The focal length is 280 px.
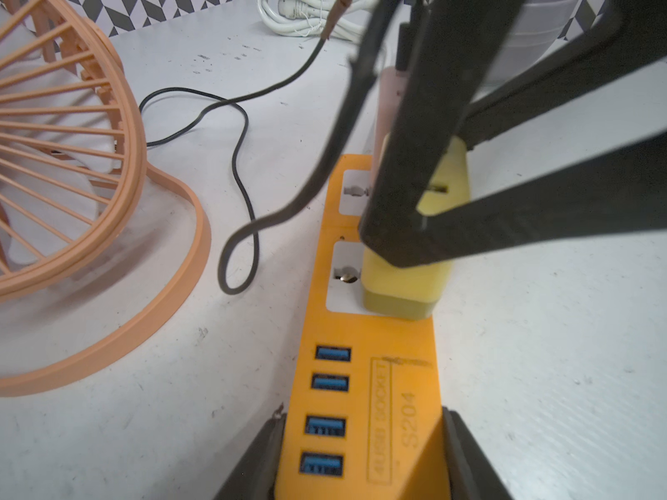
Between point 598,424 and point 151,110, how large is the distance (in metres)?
0.376

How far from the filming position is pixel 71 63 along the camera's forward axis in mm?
124

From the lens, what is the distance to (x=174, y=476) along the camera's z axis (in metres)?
0.099

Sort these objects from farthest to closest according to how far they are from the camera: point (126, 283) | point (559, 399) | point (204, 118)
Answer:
point (204, 118) → point (126, 283) → point (559, 399)

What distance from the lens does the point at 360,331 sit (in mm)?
102

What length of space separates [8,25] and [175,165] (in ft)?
0.344

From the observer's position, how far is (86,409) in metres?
0.112

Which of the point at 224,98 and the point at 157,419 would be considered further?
the point at 224,98

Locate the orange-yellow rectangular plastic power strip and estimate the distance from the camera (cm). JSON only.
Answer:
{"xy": [401, 338], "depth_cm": 10.1}

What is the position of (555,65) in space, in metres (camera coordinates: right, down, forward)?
(0.067, -0.053, 0.089)

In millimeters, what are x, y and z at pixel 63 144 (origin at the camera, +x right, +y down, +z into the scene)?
(-137, -50, 135)

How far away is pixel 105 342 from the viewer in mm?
118

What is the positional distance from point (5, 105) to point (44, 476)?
153mm

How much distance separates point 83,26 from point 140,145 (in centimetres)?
5.0

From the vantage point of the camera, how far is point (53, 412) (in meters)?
0.111

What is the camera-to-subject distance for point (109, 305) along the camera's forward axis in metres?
0.146

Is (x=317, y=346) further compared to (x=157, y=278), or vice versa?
(x=157, y=278)

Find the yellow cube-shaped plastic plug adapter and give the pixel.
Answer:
[401,282]

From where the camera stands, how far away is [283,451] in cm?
7.9
